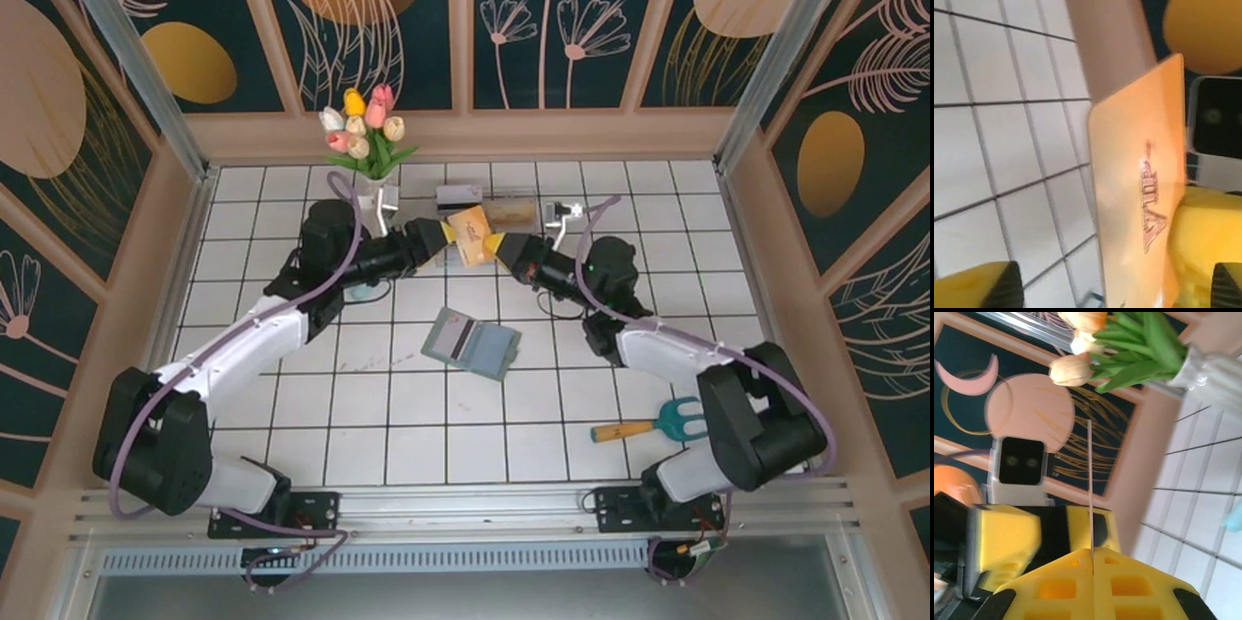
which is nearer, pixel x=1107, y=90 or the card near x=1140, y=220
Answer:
the card near x=1140, y=220
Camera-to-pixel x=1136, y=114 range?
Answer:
0.107 metres
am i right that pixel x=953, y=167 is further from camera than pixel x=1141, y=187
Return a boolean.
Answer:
true
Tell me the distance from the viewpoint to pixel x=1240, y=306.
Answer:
0.076 metres
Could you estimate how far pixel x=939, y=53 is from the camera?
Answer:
0.430 metres
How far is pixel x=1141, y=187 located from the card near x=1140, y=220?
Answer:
0.010 metres
